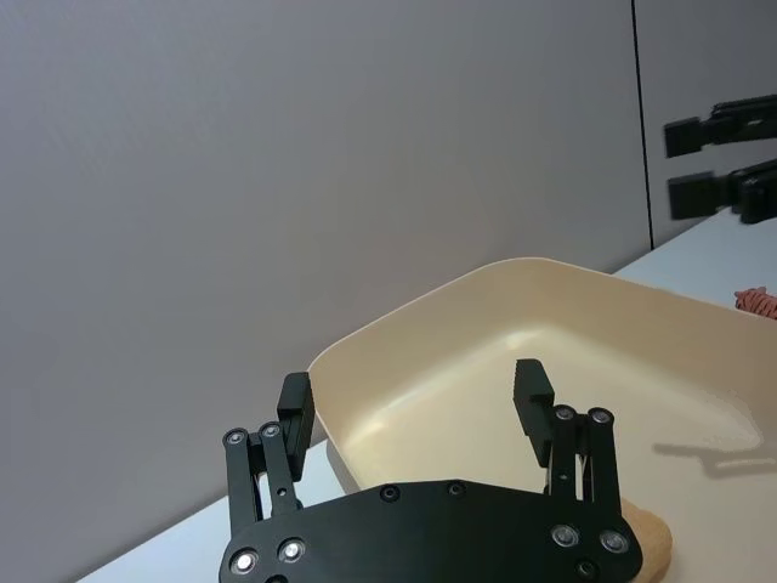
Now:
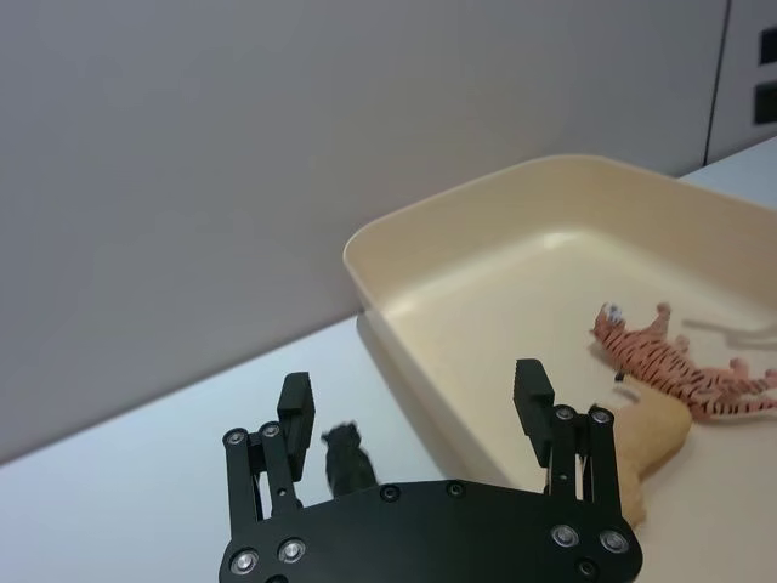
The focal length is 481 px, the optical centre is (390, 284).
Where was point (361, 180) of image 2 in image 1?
[316, 305]
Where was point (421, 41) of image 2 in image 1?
[360, 174]
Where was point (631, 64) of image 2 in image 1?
[562, 169]
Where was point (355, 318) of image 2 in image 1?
[324, 443]
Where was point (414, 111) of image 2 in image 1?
[361, 235]
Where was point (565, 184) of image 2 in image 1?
[518, 284]
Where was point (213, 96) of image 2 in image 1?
[163, 247]
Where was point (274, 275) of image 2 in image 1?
[238, 408]
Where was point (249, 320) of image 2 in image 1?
[214, 457]
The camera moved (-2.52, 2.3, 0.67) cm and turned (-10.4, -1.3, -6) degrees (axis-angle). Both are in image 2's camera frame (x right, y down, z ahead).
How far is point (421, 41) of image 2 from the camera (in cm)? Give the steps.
Same point in image 1: (360, 174)
Lens distortion: small
Without the rotation = (360, 174) rotated by (10.4, 1.3, 6) degrees = (387, 75)
Disparity in x = 387 - 421 = -34 px
Pixels from centre = 387 - 390 = -3 px
Depth = (focal length · move right - pixels from centre · move ahead) / disparity = (481 · (-2.52) - (-3) · 0.67) / (-34) = (-1212.12 - (-2.01)) / (-34) = -1210.11 / (-34) = 35.6 cm
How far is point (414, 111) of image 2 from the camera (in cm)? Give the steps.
Same point in image 1: (361, 235)
Lens distortion: small
Without the rotation = (361, 235) rotated by (10.4, 1.3, 6) degrees = (381, 142)
Disparity in x = 381 - 414 = -33 px
Pixels from centre = 381 - 390 = -9 px
Depth = (focal length · move right - pixels from centre · move ahead) / disparity = (481 · (-2.52) - (-9) · 0.67) / (-33) = (-1212.12 - (-6.03)) / (-33) = -1206.09 / (-33) = 36.5 cm
